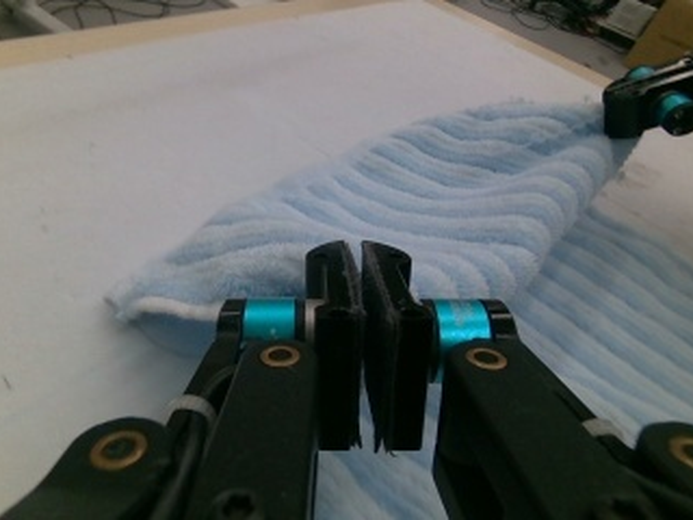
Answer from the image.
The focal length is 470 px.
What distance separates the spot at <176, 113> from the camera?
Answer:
26.9cm
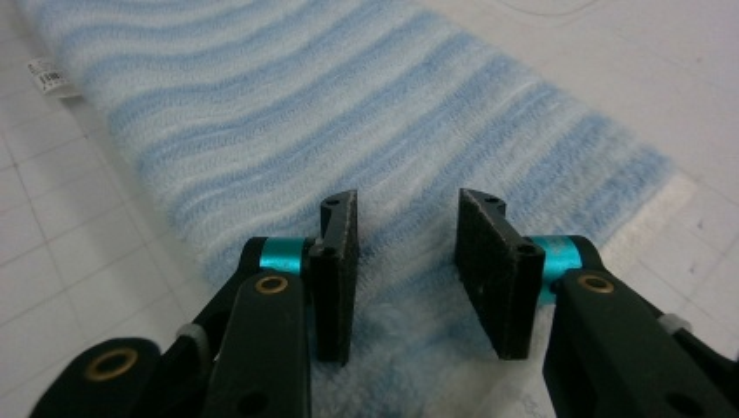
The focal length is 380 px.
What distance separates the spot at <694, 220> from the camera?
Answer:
12.9cm
